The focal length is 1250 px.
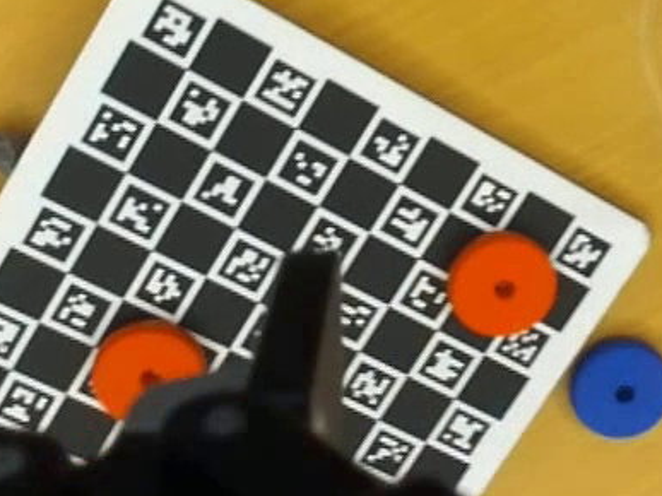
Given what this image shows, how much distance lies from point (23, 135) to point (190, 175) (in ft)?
0.195

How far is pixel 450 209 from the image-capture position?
0.424 m

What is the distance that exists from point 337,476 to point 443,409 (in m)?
0.352

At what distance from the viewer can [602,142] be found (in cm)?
42.8

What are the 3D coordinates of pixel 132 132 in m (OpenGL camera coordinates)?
(-0.063, 0.037, -0.406)

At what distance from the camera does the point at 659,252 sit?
44.3cm

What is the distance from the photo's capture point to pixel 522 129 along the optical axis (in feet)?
1.398

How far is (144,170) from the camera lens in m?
0.412

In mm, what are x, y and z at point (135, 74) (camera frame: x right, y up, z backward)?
(-61, 55, -399)

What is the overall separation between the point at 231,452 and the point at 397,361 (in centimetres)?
33.4

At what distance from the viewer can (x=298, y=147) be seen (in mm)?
412

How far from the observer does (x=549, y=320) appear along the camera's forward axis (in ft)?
1.452

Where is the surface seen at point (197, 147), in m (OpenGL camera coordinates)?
(-0.043, 0.033, -0.410)

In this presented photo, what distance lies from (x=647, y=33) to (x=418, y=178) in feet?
0.297

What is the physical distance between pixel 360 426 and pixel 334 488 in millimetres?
353

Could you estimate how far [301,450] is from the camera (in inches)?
4.48

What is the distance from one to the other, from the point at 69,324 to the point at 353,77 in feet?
0.412

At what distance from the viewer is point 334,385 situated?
0.142 metres
